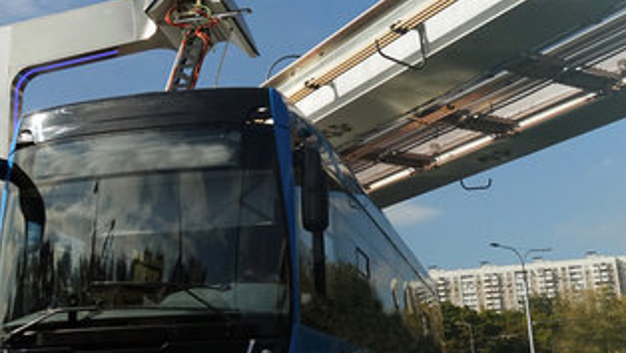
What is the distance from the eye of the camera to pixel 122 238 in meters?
6.86

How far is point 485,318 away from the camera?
67927 millimetres

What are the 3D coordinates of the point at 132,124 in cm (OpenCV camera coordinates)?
(-161, -46, 752)

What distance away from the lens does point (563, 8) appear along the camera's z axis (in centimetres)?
1163

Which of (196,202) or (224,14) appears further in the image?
(224,14)

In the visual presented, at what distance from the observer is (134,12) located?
13361 millimetres

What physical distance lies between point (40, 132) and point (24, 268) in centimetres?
140

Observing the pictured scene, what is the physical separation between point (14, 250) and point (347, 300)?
133 inches

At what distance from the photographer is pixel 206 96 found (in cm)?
759

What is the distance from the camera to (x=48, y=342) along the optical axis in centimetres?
665

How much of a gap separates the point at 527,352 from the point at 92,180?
6382 centimetres

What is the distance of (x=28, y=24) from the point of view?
43.8 feet

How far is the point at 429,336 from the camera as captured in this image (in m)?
15.8

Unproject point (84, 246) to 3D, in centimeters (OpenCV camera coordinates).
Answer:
(-188, 58, 691)

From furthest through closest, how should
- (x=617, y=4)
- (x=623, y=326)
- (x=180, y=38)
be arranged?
(x=623, y=326)
(x=180, y=38)
(x=617, y=4)

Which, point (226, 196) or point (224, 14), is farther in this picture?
point (224, 14)

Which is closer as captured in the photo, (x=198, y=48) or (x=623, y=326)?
(x=198, y=48)

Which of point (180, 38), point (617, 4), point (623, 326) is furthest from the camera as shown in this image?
point (623, 326)

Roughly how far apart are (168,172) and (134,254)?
2.56 ft

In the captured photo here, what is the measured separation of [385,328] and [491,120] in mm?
6506

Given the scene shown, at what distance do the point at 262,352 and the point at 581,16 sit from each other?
25.3ft

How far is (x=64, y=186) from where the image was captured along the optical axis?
7.32 m

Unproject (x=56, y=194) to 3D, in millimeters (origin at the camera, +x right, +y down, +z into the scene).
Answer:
(-2225, 157, 7309)
